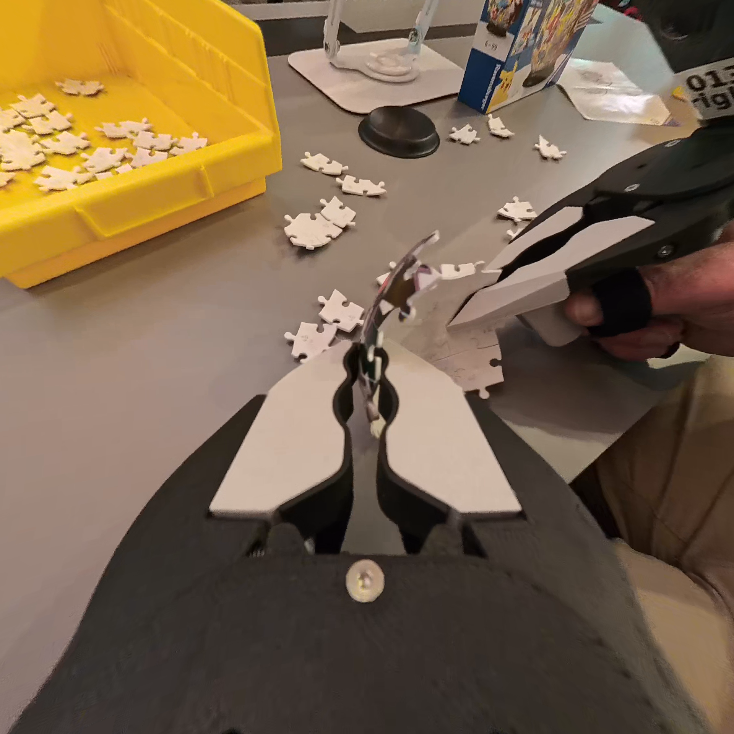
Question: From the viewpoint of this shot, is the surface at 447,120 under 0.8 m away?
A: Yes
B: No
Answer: A

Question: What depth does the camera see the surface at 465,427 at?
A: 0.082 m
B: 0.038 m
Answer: A

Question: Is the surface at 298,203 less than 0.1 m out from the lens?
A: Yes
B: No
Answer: B

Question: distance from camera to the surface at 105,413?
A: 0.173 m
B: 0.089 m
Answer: A

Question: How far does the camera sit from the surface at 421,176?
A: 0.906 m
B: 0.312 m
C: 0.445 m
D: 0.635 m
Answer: B

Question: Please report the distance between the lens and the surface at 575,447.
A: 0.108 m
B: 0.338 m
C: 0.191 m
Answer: C

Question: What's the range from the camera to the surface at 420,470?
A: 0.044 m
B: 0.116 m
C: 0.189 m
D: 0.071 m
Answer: D

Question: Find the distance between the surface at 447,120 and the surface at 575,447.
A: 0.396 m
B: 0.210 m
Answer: A

